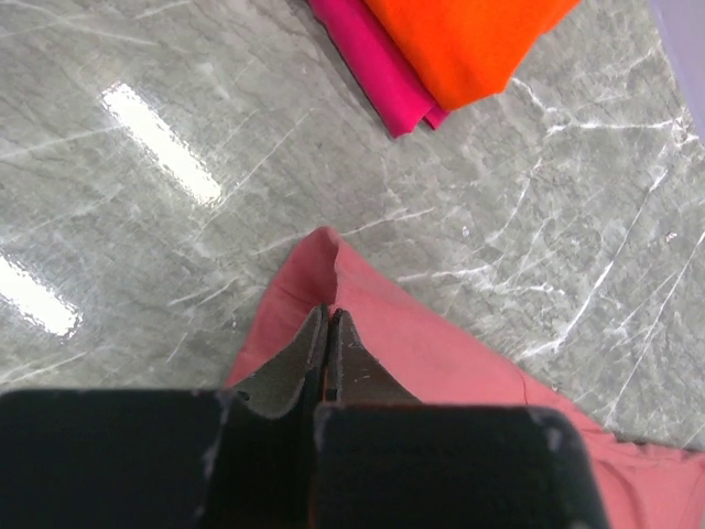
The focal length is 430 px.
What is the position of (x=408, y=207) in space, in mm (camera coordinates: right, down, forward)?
(40, -42, 301)

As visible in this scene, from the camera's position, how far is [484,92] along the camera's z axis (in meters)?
0.251

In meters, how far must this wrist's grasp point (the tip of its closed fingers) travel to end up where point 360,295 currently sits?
0.133

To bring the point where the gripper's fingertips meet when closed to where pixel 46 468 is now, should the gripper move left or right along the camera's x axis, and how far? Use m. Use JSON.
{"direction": "left", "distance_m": 0.016}

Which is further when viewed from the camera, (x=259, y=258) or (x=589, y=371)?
(x=589, y=371)

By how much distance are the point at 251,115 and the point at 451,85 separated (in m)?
0.118

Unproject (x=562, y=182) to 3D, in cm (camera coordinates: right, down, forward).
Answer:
(17.7, -7.1, 35.8)

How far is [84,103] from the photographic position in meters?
0.218

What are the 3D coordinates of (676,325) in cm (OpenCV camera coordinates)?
(34.4, 6.2, 44.9)

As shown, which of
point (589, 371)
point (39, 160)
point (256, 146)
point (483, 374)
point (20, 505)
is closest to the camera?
point (20, 505)

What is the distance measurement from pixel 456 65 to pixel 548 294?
0.216 m

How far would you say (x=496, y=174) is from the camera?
32.9 centimetres

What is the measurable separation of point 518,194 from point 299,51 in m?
0.197

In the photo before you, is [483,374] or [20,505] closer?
[20,505]

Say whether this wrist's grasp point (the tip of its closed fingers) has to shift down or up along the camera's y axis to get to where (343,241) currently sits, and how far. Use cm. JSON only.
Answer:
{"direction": "up", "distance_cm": 3.4}

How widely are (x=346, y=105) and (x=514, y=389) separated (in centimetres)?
25.7

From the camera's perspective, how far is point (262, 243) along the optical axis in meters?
0.264

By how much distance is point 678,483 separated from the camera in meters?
0.484

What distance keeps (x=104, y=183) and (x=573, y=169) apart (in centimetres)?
34.8

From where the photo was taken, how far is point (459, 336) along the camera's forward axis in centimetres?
32.5

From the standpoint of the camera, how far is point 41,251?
0.218 meters

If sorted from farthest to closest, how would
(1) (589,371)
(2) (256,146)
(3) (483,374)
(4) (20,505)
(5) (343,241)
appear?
(1) (589,371) > (3) (483,374) > (5) (343,241) > (2) (256,146) > (4) (20,505)

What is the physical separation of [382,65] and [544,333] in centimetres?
25.9

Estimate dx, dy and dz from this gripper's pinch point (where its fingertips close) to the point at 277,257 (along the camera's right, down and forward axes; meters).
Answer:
(-0.040, -0.024, 0.119)

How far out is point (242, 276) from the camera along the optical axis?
10.28 inches

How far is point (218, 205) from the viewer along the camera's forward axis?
0.822 ft
